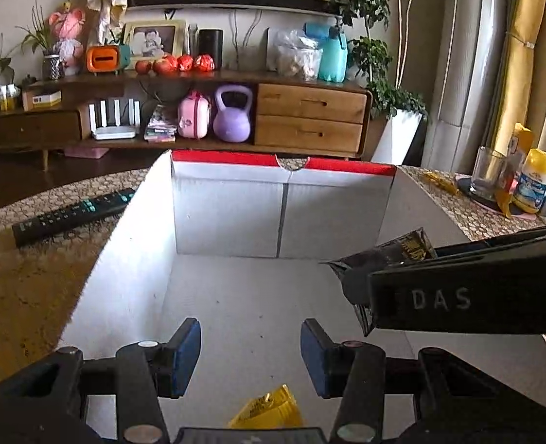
### i need the depth for the spot at x=189, y=132
In cm, please. A rough figure will do.
The camera is 160 cm from the spot at x=189, y=132.

### From where the camera stands, is the spot at x=312, y=96 or the yellow-capped bottle seen at x=534, y=181 closer?
The yellow-capped bottle seen at x=534, y=181, by the look of it.

### Which sits closer to the camera, the yellow snack packet seen at x=266, y=409 or the spot at x=267, y=356, in this frame?
That would be the yellow snack packet seen at x=266, y=409.

### Please tell me the depth of the spot at x=168, y=13 as seen from the camera. In cm, please. A rough figure will do.
Roughly 159 cm.

### how much behind the spot at x=202, y=379 is the spot at x=410, y=212
In cm, please. A rough figure will do.
My estimate is 6 cm.

### please estimate depth for the spot at x=298, y=14
In cm, please. A rough figure will do.
Somewhere near 164 cm.

### Give me the direct distance from the yellow-capped bottle seen at x=534, y=181 to the yellow snack packet seen at x=266, y=409. In cm, please. A rough figure will do.
60 cm

